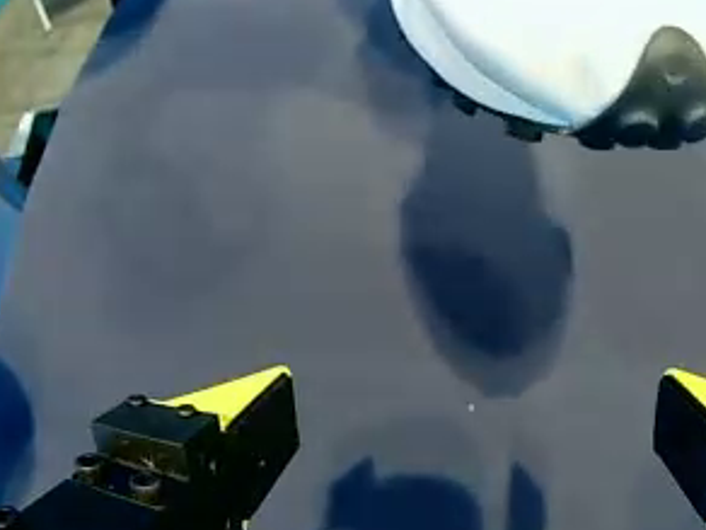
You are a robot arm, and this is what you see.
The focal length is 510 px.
Which sits further from the lens, the spot at (194, 197) or the spot at (412, 456)?
Options: the spot at (194, 197) | the spot at (412, 456)
the spot at (194, 197)
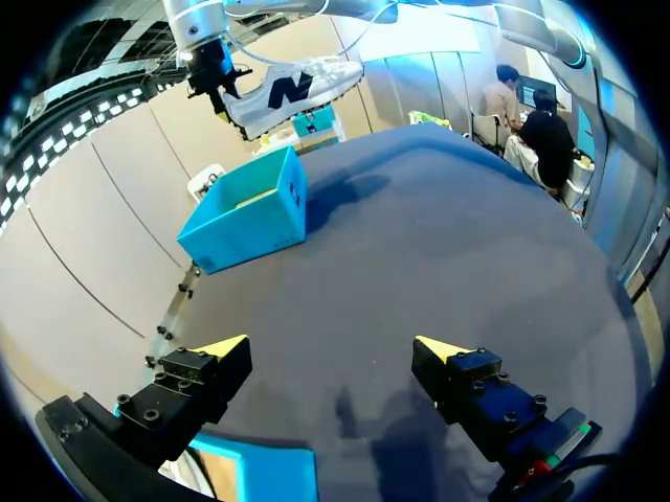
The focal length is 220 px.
Which sits further from the lens, the shoe at pixel (292, 90) or the spot at (232, 180)?
Options: the shoe at pixel (292, 90) | the spot at (232, 180)
the spot at (232, 180)
